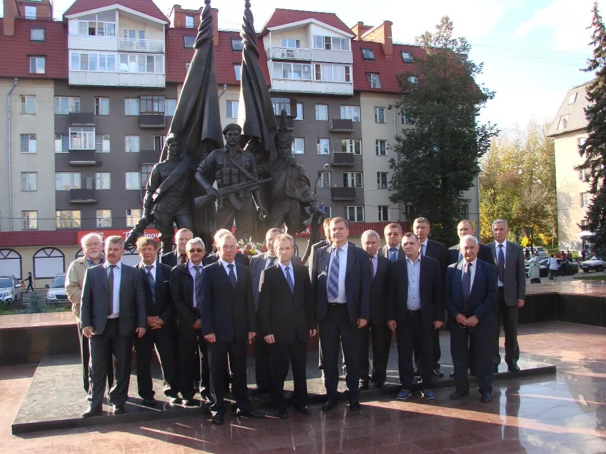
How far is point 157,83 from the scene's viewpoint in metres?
36.3

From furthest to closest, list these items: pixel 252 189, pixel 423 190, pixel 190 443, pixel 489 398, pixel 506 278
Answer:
pixel 423 190, pixel 252 189, pixel 506 278, pixel 489 398, pixel 190 443

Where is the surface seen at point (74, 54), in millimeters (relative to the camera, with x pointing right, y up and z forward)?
(-14370, 10875, 35281)

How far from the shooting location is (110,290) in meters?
5.87

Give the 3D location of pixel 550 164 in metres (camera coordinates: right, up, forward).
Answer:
(25.50, 6.49, 57.81)

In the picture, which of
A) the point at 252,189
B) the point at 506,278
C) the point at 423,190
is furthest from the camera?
the point at 423,190

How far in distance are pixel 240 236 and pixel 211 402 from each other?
4.11m

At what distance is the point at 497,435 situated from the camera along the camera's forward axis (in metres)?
5.05

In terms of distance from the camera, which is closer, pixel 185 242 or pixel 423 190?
pixel 185 242

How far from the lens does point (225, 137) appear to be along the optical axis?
934 cm

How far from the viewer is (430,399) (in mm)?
6250

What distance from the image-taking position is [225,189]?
9211 mm

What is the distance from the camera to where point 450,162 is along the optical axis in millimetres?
36062

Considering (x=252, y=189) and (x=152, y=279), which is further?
(x=252, y=189)

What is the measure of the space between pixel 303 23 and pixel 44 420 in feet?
123

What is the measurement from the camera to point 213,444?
4969 mm

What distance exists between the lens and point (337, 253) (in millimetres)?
6168

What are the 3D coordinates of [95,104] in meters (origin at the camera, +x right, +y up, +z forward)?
(-13.26, 7.85, 35.91)

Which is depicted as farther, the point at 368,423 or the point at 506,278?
the point at 506,278

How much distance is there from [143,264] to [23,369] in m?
3.61

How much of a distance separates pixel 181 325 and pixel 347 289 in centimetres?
184

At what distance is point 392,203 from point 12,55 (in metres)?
26.7

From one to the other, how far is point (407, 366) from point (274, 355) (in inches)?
62.6
